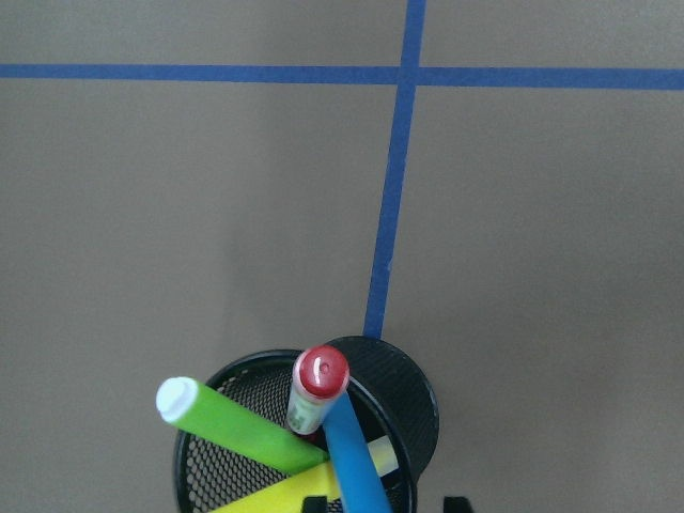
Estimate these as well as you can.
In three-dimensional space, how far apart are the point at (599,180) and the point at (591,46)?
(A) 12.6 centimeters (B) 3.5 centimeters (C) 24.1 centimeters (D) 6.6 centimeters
(D) 6.6 centimeters
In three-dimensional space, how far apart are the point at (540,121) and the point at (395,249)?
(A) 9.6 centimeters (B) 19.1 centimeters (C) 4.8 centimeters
(A) 9.6 centimeters
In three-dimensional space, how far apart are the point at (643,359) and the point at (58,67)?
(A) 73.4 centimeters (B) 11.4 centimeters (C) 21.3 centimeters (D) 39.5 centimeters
(D) 39.5 centimeters
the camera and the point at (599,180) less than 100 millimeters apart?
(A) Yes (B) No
(B) No
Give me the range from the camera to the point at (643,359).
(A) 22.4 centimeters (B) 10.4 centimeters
(A) 22.4 centimeters
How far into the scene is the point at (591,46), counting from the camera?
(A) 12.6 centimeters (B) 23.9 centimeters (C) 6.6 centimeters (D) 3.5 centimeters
(B) 23.9 centimeters
